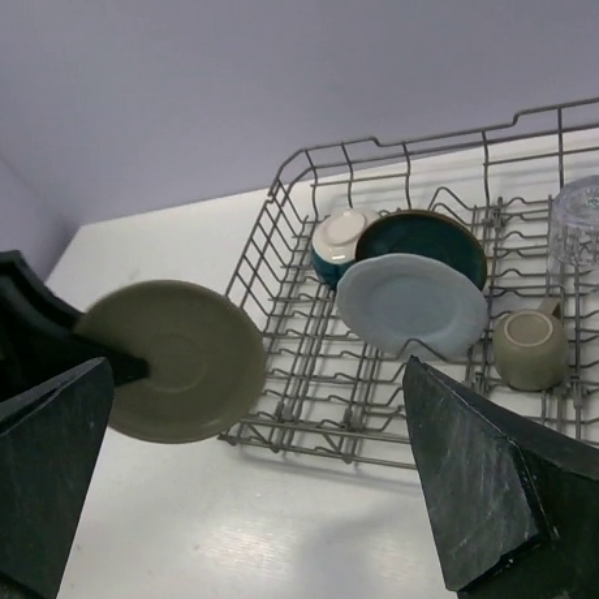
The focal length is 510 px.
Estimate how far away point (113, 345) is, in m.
0.362
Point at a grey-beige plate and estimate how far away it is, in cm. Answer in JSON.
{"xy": [201, 345], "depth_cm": 37.4}
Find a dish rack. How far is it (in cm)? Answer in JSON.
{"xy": [331, 400], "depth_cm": 57.4}
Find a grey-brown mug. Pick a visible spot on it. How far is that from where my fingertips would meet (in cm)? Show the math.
Where the fingertips would meet: at (254, 374), depth ≈ 14.9 cm
Grey-brown mug: at (530, 339), depth ≈ 45.4 cm
Ahead = object depth − fingertip depth = 45.4 − 14.9 = 30.5 cm
Right of the fingertips ≈ 23.5 cm
Down from the fingertips ≈ 0.7 cm
Straight-line distance = √(ahead² + right² + down²) = √(30.5² + 23.5² + 0.7²) = 38.5 cm
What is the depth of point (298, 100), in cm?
74.9
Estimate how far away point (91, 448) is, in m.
0.136
